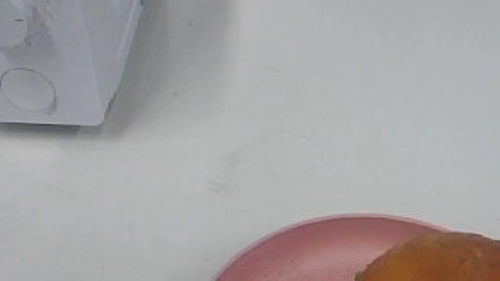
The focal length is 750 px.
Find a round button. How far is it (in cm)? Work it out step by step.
Pixel: (29, 91)
Edge pixels: (2, 89), (55, 89)
Apparent span = 55 - 2 = 53 px
True span ≈ 3.5 cm
Depth = focal length × true span / apparent span = 750 × 3.5 / 53 = 49.5 cm
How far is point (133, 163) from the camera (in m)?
0.524
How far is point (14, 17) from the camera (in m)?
0.448
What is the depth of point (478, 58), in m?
0.620
